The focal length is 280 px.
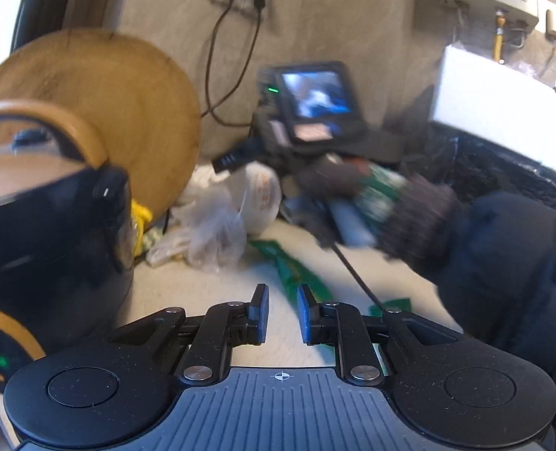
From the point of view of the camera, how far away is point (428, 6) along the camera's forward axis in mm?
637

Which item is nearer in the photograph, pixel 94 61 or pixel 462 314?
pixel 462 314

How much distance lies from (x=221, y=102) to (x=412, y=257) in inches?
21.57

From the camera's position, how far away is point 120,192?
0.555ft

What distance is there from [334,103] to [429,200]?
0.373 feet

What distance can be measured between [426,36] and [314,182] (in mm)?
868

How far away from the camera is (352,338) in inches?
2.98

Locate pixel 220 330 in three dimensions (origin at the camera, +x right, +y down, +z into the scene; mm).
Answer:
(-17, 31, 80)

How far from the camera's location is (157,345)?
2.70 inches

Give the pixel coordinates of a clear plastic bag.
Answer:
[212,229]

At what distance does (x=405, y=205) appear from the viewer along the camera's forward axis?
0.212m

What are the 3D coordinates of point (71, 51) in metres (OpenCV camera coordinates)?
(-0.281, -0.234, 0.250)

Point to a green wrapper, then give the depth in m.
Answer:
(291, 271), 0.370 m

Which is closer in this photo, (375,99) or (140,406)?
(140,406)

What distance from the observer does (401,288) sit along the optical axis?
40.2 centimetres

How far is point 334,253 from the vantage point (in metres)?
0.471

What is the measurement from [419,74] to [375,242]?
0.814 metres

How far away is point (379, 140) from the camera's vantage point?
1.521 feet

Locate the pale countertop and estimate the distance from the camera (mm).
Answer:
[189, 293], 319 mm

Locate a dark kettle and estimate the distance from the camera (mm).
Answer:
(49, 237), 116 mm

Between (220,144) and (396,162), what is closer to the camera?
(396,162)
